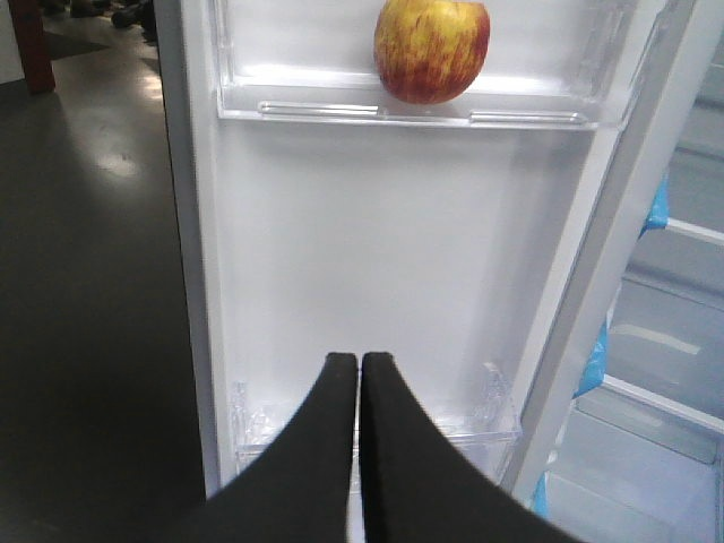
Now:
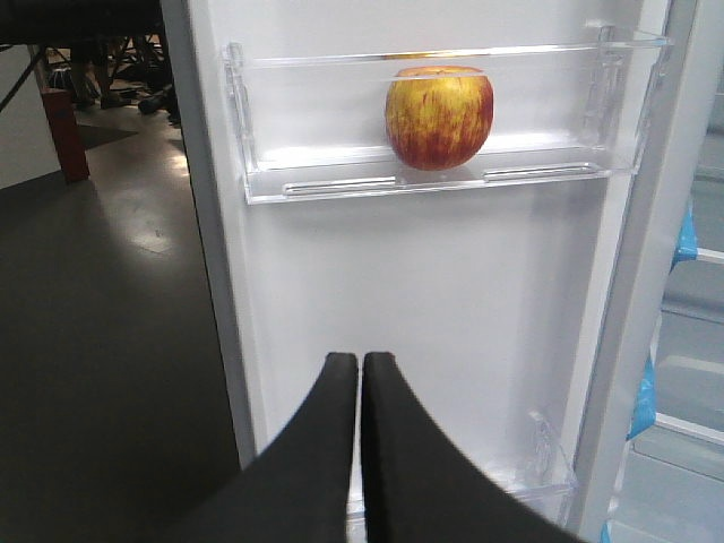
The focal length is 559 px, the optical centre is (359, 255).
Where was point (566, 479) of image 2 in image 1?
[511, 428]
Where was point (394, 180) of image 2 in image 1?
[376, 110]
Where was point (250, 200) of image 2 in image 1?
[222, 114]
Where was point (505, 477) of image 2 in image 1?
[452, 422]
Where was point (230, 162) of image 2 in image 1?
[204, 73]
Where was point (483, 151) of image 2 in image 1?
[472, 90]
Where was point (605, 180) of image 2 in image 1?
[591, 134]
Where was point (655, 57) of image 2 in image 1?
[661, 5]
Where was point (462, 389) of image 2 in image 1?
[422, 335]
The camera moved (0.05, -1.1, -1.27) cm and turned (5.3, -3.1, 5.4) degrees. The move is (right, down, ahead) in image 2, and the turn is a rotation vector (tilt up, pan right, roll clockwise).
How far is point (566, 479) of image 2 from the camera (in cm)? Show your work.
In image 1: (511, 428)
Lens distortion: small
With the camera's turn undone = (511, 428) rotated by (-5.3, 3.1, -5.4) degrees = (569, 473)
Shift in y = 473 - 479 = -6 px, too small to triangulate
Depth by eye: about 56.7 cm
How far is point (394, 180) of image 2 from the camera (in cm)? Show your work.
In image 1: (376, 110)
Lens distortion: small
With the camera's turn undone = (376, 110) rotated by (-5.3, 3.1, -5.4) degrees = (395, 161)
Shift in y = 161 - 180 = -19 px
Pixels from centre = 161 - 255 = -94 px
Depth = (focal length * move down - pixels from centre * move ahead) / shift = (559 * (-1.1) - (-94) * (-1.27)) / (-19) = (-614.9 - 119.38) / (-19) = -734.28 / (-19) = 38.6 cm
